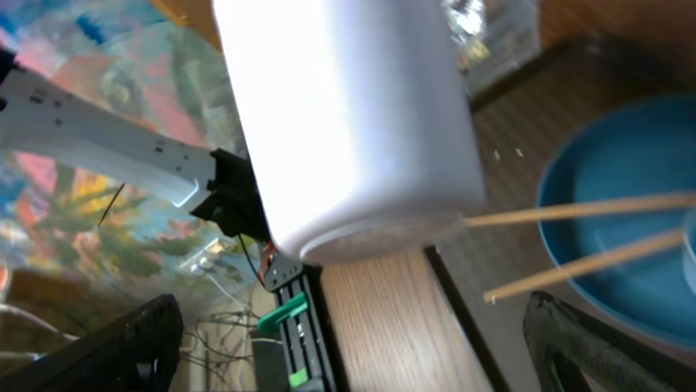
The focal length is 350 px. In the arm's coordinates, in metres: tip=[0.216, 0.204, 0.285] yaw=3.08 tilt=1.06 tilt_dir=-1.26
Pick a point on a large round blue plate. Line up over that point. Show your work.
Large round blue plate: at (629, 158)
Where the gripper would land: (526, 374)
Offset right in the picture ~ 0.131 m
Offset up in the picture ~ 0.175 m
Picture right, in the arm's axes = (cos(yaw), sin(yaw)) = (cos(3.08), sin(3.08)) = (-0.998, 0.062)
Picture up, in the arm's axes = (-sin(yaw), cos(yaw)) = (-0.062, -0.998)
Move = offset right * picture right + offset up * picture up = 0.131 * (-0.998, 0.062) + 0.175 * (-0.062, -0.998) = (-0.142, -0.167) m
Goal = tip + move = (0.216, 0.204) + (-0.142, -0.167) = (0.074, 0.037) m
Distance to move = sqrt((-0.142)**2 + (-0.167)**2) = 0.219 m
Lined up to begin with (within 0.02 m)? 0.219 >= 0.02, so no
